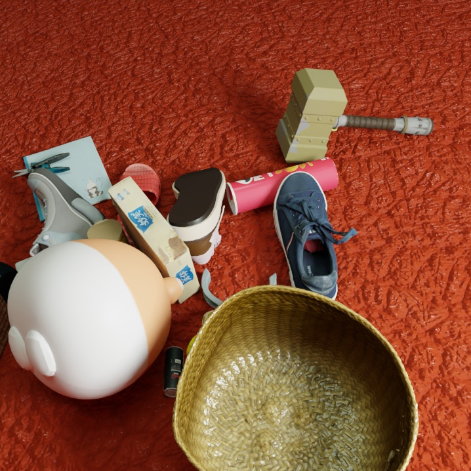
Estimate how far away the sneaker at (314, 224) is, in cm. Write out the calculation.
Edge pixels: (309, 173), (309, 290)
True span across the line of sight ≈ 21.6 cm
Span in pixels = 290 − 173 = 117 px
Focal length ≈ 600 px
Depth = focal length × true span / span in pixels = 600 × 21.6 / 117 = 110.8 cm
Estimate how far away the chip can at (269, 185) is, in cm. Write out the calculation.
Edge pixels: (226, 199), (336, 170)
True span across the line of sight ≈ 23.7 cm
Span in pixels = √((336 − 226)² + (199 − 170)²) = 114 px
Depth = focal length × true span / span in pixels = 600 × 23.7 / 114 = 124.7 cm
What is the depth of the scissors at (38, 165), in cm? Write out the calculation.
Edge pixels: (12, 176), (68, 167)
True span across the line of sight ≈ 13.6 cm
Span in pixels = √((68 − 12)² + (176 − 167)²) = 57 px
Depth = focal length × true span / span in pixels = 600 × 13.6 / 57 = 143.2 cm
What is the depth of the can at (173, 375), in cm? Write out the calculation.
Edge pixels: (175, 346), (172, 397)
True span across the line of sight ≈ 8.7 cm
Span in pixels = √((175 − 172)² + (397 − 346)²) = 51 px
Depth = focal length × true span / span in pixels = 600 × 8.7 / 51 = 102.4 cm
